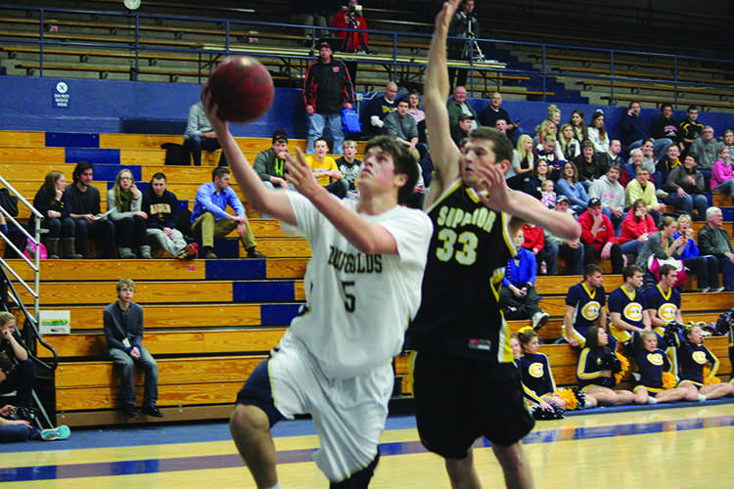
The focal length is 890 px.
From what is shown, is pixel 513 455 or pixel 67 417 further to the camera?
pixel 67 417

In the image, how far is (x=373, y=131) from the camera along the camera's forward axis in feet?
43.2

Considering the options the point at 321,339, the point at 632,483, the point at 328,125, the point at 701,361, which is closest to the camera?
the point at 321,339

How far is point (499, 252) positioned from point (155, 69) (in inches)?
488

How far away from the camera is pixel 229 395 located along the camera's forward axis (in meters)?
8.63

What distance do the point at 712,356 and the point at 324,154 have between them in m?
5.25

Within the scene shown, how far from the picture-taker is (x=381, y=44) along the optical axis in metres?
16.7

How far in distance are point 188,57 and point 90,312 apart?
802 cm

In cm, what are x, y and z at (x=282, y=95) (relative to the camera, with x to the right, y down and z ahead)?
(-130, -228, 1364)

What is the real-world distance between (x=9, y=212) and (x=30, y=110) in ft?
11.6

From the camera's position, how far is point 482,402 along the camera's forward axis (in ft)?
12.0

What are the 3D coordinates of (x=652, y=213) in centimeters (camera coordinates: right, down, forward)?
(399, -43, 1246)

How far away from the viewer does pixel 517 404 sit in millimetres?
3701

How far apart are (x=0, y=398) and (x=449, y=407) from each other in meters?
5.23

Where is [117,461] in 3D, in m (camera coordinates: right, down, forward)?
(-1.78, 1.55, 6.37)

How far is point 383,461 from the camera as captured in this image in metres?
6.27

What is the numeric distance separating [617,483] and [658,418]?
346 centimetres

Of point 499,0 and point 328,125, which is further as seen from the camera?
point 499,0

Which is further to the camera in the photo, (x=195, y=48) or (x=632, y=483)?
(x=195, y=48)

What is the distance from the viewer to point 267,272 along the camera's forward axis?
10156mm

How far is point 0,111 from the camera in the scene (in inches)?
484

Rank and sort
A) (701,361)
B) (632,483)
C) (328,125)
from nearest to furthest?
1. (632,483)
2. (701,361)
3. (328,125)

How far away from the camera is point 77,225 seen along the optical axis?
952cm
